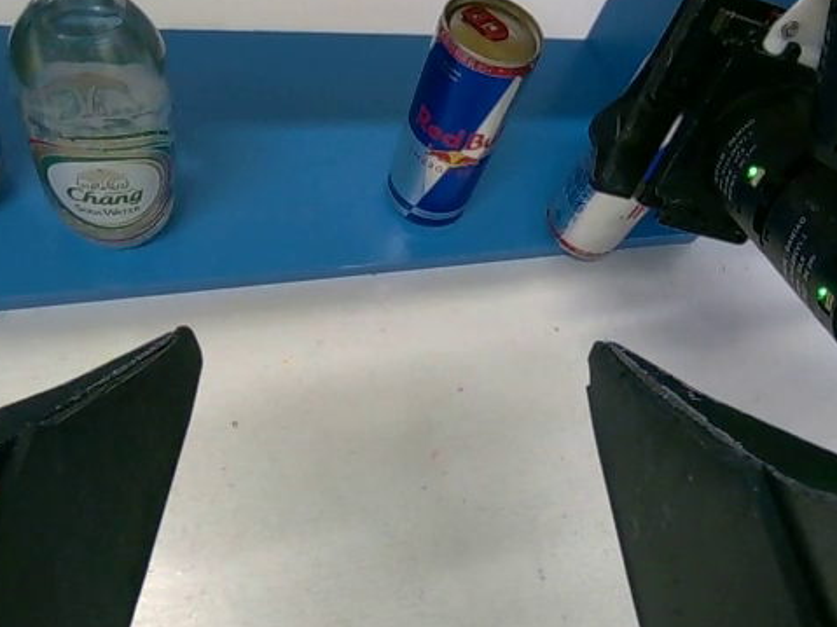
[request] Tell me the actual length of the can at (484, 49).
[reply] 0.13 metres.
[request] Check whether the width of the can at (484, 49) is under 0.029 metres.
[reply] No.
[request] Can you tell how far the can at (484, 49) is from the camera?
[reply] 0.32 metres.
